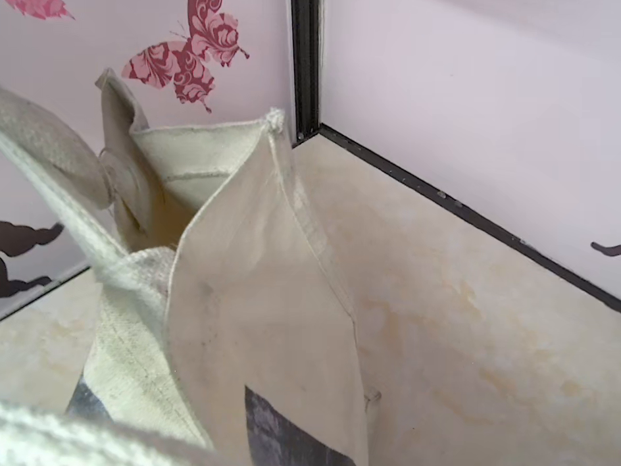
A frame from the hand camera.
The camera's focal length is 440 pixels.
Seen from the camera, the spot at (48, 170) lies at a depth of 147 mm.
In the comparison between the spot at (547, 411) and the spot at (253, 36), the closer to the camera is the spot at (547, 411).
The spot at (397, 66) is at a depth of 624 mm.
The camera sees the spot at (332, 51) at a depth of 694 mm.
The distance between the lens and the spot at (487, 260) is 547 mm.
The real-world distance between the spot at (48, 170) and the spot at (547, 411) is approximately 448 mm.
